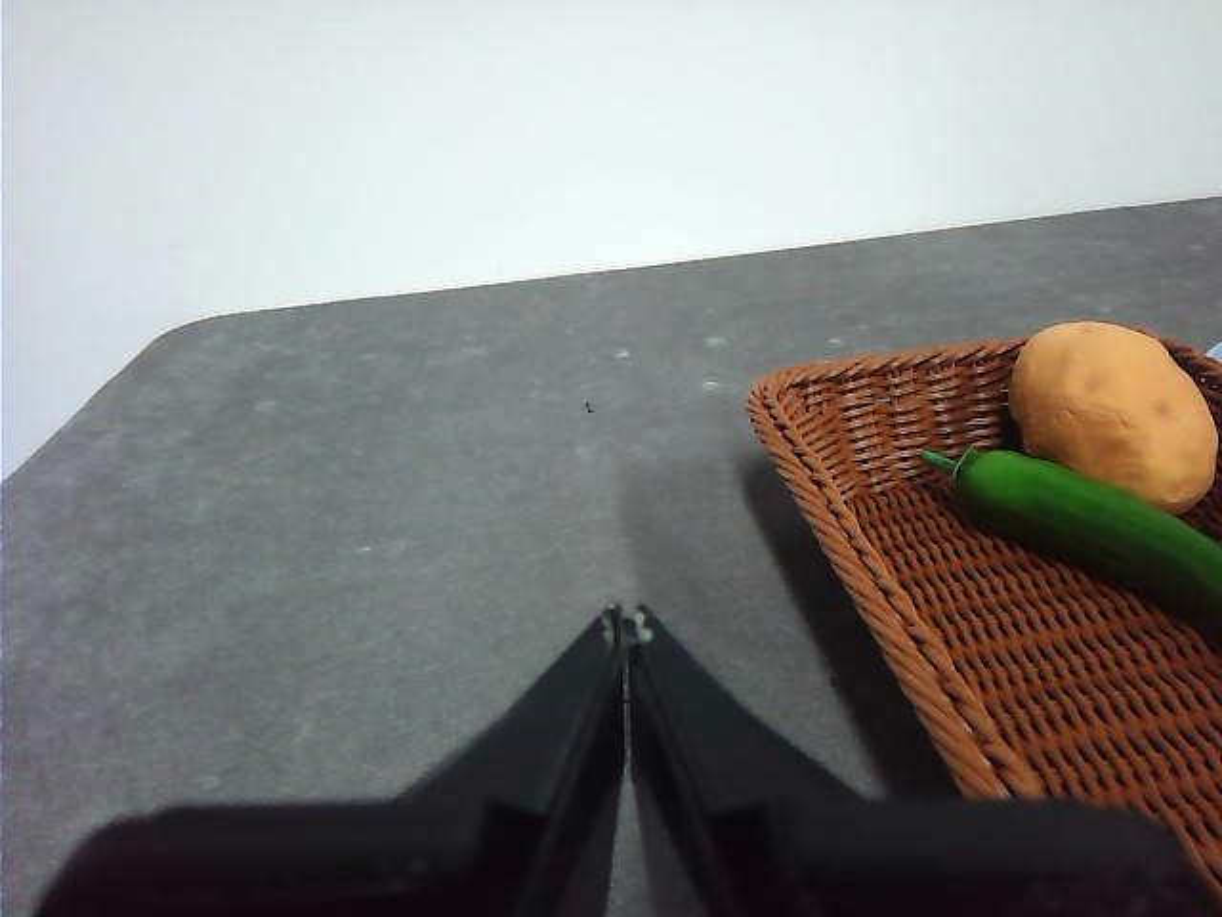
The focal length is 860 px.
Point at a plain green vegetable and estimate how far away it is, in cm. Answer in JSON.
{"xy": [1072, 516], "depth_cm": 32.2}
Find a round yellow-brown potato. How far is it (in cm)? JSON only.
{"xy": [1104, 405], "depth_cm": 33.2}
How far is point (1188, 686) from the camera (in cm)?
27.6
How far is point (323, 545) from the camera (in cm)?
41.7
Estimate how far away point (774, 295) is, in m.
0.68
